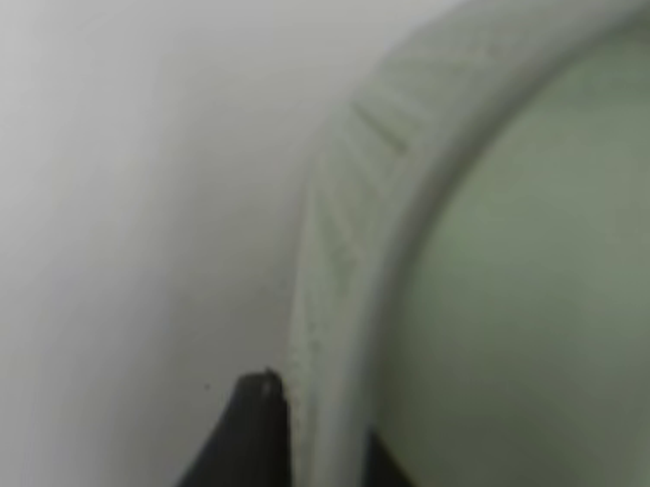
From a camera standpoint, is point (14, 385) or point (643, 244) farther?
point (14, 385)

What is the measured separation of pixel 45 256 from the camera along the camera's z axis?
19.3 cm

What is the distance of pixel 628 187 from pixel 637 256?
0.047 feet

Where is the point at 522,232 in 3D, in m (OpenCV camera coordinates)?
(0.039, -0.002, 0.171)

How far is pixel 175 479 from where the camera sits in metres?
0.21

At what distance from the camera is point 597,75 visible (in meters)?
0.17

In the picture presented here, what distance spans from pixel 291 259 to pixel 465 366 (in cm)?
4.8

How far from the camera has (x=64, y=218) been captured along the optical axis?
7.55 inches

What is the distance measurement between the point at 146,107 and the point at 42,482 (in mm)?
95

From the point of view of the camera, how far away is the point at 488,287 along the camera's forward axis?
0.17m

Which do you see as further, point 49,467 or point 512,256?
point 49,467

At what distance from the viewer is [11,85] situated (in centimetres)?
18.4

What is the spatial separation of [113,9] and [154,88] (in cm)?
1.9

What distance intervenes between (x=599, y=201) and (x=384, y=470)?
9.8 centimetres

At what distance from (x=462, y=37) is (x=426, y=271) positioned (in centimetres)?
5.4

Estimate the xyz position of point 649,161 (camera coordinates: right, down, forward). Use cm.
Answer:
(6.3, -1.6, 17.0)

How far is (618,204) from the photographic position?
0.17 metres

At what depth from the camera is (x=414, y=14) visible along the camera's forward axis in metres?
0.19

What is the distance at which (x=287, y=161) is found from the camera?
0.20m

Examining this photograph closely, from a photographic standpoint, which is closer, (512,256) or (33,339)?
(512,256)

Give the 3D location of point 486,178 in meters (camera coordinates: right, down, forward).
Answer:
(0.032, -0.013, 0.169)
